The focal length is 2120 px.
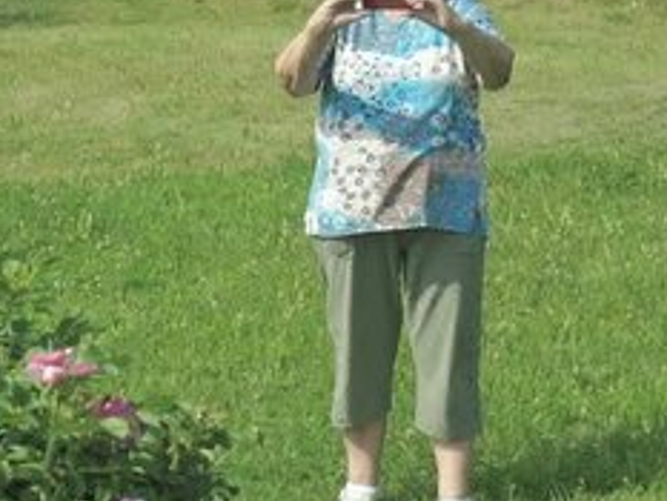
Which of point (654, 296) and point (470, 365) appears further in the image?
point (654, 296)

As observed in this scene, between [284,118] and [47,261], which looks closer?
[47,261]

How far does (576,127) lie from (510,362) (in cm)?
632

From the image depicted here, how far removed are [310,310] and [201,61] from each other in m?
9.21

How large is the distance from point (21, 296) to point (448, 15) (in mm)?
1771

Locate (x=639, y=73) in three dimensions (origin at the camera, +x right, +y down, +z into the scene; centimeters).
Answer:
(227, -132, 1593)

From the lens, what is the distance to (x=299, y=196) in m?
10.2

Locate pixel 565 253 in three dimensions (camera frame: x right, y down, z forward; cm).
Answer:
(95, 1, 876)

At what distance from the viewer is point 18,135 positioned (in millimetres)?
13058

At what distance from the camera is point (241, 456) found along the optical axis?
19.8ft

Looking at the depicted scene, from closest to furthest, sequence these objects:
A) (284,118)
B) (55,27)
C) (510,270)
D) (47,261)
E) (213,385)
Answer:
(47,261) → (213,385) → (510,270) → (284,118) → (55,27)

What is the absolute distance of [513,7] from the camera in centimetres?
2178

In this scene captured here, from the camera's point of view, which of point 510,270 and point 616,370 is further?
point 510,270

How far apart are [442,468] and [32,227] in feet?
14.6

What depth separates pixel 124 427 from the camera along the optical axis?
327 cm

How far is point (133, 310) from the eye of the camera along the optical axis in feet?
26.0

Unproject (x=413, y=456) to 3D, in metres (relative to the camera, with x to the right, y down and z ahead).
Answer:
(0.23, 0.59, 6.07)

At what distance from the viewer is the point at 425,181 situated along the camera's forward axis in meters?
5.30

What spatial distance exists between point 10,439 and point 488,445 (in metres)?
3.07

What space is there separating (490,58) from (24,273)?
72.6 inches

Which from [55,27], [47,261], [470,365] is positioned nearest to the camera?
[47,261]

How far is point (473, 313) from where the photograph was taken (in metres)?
5.41

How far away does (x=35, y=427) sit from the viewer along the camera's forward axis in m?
3.20
